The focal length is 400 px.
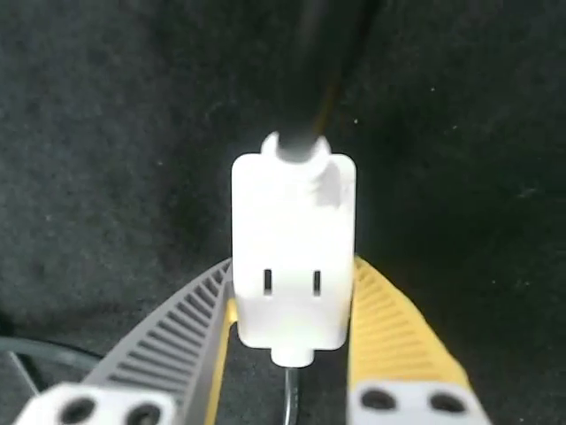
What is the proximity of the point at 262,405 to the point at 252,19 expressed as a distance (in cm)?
13.1

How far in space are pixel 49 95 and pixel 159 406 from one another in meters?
0.10

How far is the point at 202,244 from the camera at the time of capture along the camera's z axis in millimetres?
134

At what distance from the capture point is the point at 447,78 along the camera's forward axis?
11.5 centimetres

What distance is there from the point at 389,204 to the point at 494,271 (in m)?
0.04

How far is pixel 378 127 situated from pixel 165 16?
0.227ft

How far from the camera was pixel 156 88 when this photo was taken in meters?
0.12

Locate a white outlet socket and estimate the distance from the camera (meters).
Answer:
[294,237], 0.106 meters

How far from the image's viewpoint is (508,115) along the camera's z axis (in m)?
0.12

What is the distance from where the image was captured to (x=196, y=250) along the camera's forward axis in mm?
134

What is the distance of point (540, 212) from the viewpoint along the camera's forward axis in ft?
0.40

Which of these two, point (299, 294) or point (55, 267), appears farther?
point (55, 267)

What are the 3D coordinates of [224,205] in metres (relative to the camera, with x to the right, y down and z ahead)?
(-0.016, 0.000, 0.129)

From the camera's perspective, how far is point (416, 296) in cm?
13.3

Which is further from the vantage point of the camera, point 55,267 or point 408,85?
point 55,267

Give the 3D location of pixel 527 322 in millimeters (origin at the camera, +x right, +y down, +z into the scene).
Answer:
(84, 38, 133)

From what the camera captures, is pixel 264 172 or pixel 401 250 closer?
pixel 264 172

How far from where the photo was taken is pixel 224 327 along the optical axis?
0.339 feet
